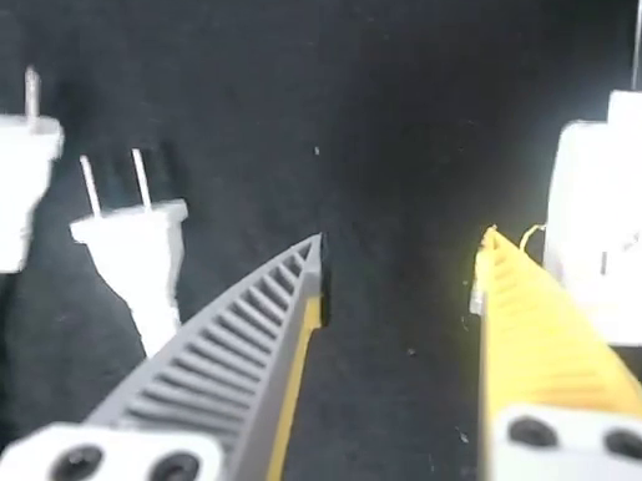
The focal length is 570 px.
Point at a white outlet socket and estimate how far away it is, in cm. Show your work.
Location: (628, 232)
Edges: (615, 345), (638, 92)
Apparent size = √((638 - 615)² + (345 - 92)²) = 254 px
Real size ≈ 5.6 cm
Distance = focal length · real size / apparent size = 570 · 5.6 / 254 = 12.6 cm
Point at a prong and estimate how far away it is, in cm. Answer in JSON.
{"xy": [33, 96], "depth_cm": 13.5}
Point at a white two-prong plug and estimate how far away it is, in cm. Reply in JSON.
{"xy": [131, 242], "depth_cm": 13.5}
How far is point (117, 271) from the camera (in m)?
0.14
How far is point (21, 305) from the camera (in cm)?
15.1
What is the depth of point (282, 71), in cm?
14.0
